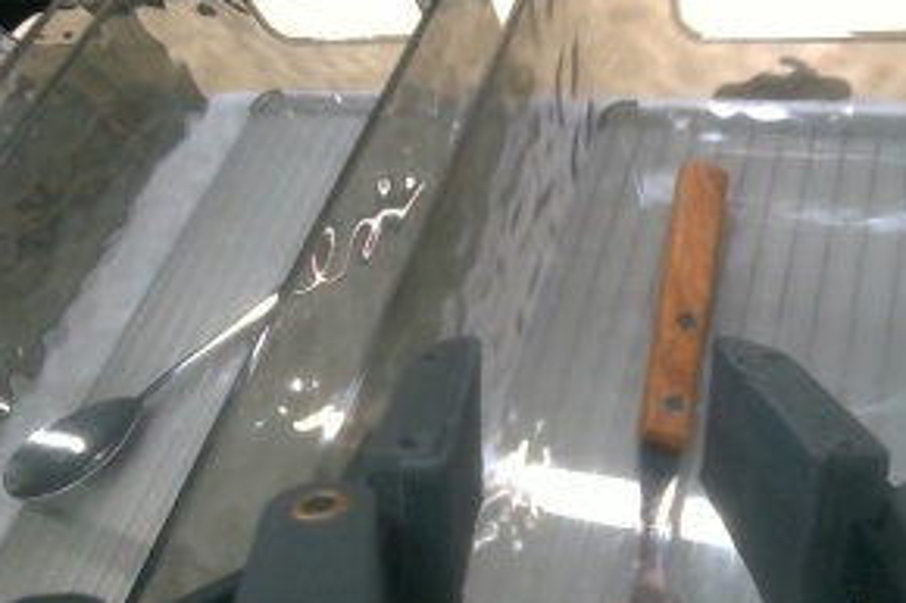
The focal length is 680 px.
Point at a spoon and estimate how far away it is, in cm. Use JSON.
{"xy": [67, 451], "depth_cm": 25.0}
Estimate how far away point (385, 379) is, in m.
0.162
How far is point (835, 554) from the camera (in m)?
0.071
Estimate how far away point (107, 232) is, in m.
0.287
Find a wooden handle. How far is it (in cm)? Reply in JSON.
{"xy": [701, 179], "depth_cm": 23.2}
